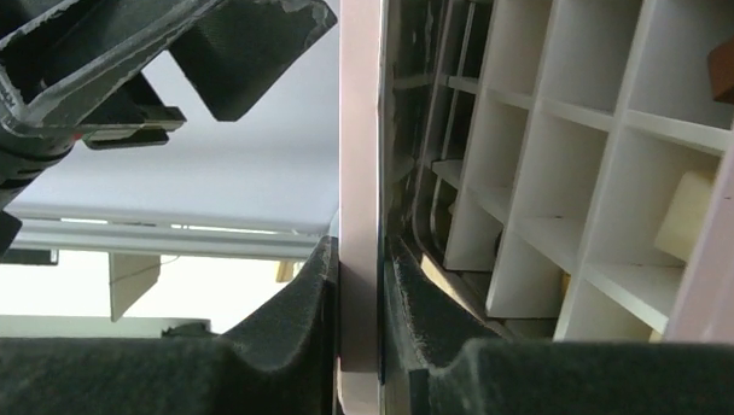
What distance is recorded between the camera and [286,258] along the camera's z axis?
0.772 meters

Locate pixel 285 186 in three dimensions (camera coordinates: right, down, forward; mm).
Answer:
(-104, -27, 673)

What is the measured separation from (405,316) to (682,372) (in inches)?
2.23

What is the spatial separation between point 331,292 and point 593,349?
0.227 feet

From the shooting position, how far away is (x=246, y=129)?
563 millimetres

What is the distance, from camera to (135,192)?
66.4 cm

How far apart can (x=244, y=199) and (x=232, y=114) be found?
0.452m

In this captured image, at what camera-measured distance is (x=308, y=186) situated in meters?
0.676

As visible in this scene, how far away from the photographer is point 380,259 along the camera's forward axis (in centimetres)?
11.7

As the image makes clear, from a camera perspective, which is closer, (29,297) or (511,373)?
(511,373)

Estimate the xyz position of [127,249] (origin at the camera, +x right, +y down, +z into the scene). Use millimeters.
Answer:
(-323, 56, 707)

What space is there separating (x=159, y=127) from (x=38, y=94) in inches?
2.98

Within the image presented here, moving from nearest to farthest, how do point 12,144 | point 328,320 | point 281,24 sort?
point 328,320 → point 12,144 → point 281,24

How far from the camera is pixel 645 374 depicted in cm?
3.3

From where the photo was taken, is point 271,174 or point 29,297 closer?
point 271,174

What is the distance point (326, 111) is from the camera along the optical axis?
1.775ft

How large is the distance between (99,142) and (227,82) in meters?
0.075

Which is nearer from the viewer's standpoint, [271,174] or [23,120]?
[23,120]

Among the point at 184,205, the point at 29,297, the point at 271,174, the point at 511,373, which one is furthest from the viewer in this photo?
the point at 29,297

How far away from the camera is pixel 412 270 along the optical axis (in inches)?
4.41

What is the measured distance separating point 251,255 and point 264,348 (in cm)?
69.7

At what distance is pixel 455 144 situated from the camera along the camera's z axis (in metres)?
0.230

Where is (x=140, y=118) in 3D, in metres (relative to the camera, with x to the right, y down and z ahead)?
(-0.094, -0.037, 0.216)
